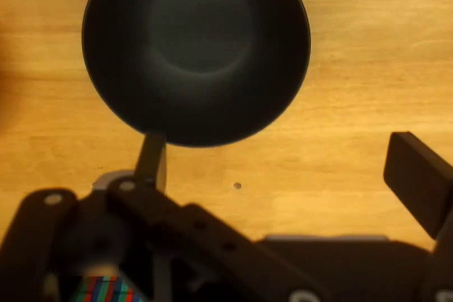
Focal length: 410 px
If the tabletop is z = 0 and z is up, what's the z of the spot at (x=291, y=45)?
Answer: 0.050 metres
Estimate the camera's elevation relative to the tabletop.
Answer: 0.359 metres
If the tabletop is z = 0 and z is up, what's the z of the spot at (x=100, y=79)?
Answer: 0.066 metres
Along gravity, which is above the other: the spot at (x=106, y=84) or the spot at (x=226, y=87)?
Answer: the spot at (x=106, y=84)
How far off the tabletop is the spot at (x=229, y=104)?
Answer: 0.041 metres
